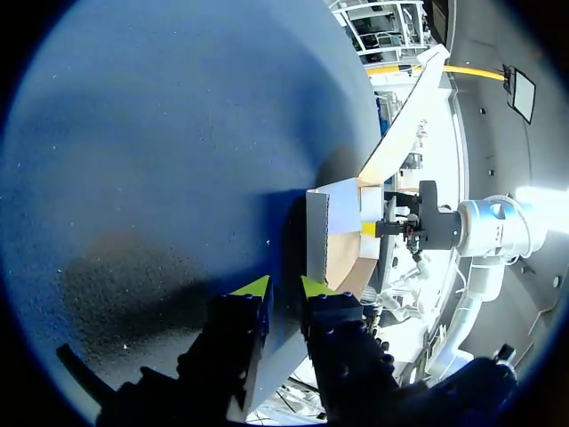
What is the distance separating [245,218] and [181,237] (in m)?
0.039

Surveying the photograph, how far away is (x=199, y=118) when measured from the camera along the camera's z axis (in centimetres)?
7.4

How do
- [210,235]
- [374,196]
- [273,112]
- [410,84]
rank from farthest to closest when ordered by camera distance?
[410,84] → [374,196] → [273,112] → [210,235]

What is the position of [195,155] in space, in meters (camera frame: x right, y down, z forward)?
(-0.041, -0.024, 0.075)

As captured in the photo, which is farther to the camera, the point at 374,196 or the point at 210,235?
the point at 374,196

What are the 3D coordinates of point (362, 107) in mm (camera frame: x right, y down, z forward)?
(179, -239, 370)

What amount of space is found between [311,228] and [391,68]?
112.3 cm

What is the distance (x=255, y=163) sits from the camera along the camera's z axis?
107 mm

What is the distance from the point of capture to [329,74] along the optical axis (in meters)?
0.205

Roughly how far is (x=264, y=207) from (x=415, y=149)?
509.4cm

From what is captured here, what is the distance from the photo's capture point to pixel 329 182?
0.198 m

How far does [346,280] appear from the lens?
256 mm

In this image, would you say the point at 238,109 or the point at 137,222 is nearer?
the point at 137,222

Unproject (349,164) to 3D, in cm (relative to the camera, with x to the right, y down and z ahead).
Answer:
(9.4, -6.6, 26.2)

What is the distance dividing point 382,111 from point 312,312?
16.227ft

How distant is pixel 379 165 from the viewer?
16.6 cm

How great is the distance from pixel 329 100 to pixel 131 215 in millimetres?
230

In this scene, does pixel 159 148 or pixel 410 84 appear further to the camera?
pixel 410 84

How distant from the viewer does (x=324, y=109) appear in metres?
0.187

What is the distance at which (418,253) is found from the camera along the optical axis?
1246 mm

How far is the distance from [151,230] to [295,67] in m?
0.172

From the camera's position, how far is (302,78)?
0.149m

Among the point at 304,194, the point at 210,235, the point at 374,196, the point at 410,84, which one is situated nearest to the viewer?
the point at 210,235
